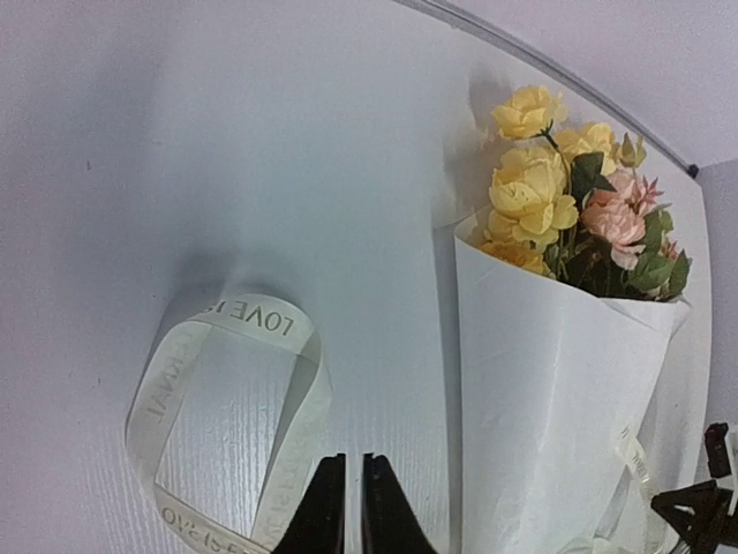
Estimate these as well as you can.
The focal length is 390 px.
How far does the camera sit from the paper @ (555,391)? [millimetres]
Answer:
199
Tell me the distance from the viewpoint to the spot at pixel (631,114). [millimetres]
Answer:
432
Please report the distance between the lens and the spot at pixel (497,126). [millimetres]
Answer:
288
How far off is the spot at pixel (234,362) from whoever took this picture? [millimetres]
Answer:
191
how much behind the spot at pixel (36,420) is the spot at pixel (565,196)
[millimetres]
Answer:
81
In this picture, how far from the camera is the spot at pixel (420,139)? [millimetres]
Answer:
253
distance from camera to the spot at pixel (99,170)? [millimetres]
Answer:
168
